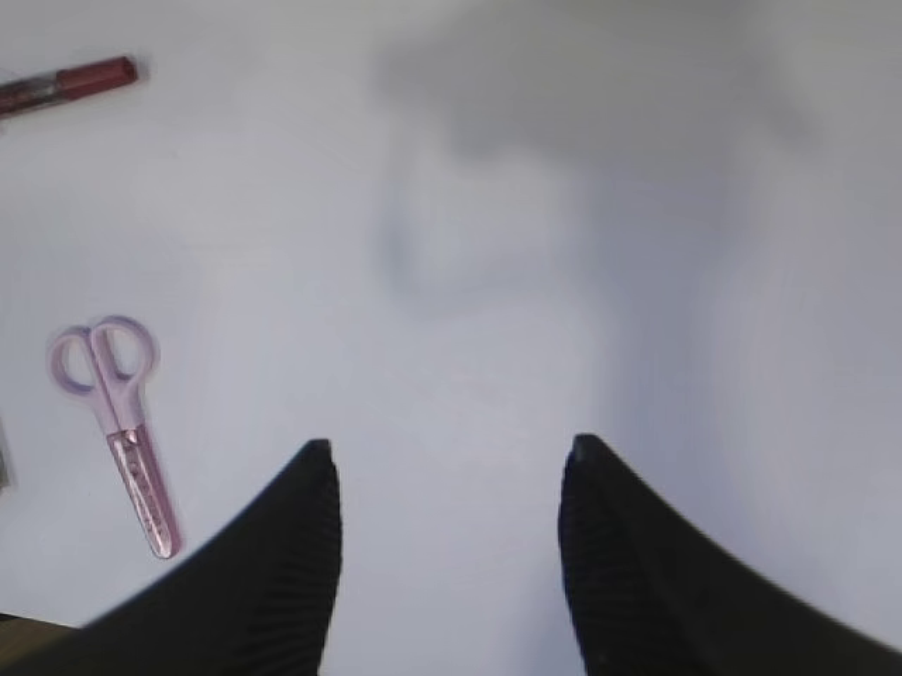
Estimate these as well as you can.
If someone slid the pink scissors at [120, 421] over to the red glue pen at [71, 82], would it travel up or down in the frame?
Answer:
Up.
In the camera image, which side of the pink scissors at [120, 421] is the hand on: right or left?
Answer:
Right.
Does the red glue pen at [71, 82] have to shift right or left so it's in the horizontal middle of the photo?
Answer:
Right.
